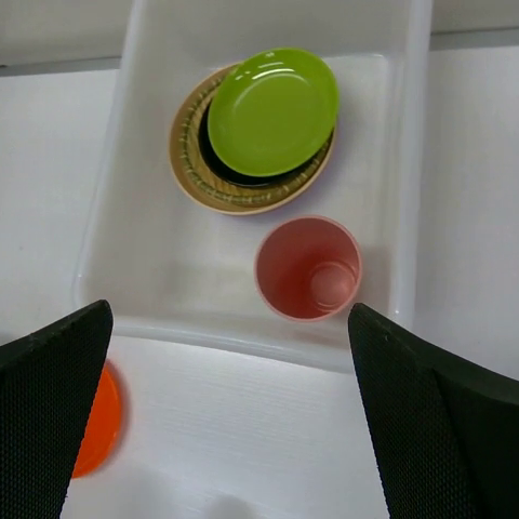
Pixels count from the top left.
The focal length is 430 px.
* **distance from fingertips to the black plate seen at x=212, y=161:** 36.3 cm.
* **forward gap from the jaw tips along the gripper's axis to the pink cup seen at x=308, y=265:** 19.6 cm.
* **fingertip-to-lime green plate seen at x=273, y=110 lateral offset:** 3.4 cm to the right.
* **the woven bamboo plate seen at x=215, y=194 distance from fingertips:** 34.2 cm.
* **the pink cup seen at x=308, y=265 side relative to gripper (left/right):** Right.
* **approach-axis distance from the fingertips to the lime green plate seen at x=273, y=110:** 35.0 cm.
